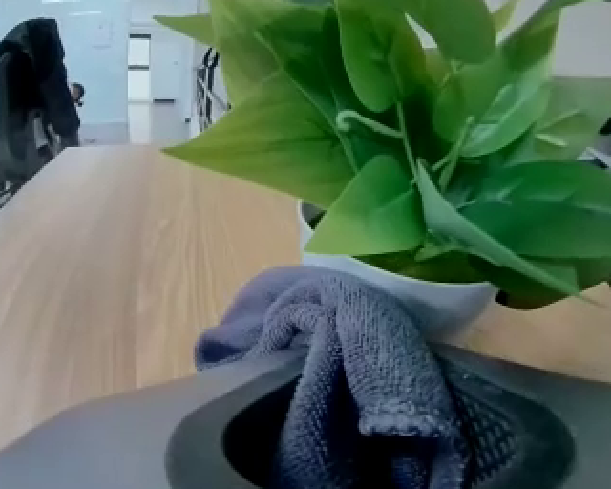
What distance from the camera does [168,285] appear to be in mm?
234

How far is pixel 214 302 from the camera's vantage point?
0.22 meters

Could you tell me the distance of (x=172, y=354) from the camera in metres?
0.18

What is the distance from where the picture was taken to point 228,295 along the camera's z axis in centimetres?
23.0

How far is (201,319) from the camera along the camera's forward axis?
8.09 inches

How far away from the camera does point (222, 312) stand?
8.44 inches

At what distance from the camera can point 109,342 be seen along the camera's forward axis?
0.586ft

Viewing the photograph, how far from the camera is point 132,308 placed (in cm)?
20.7
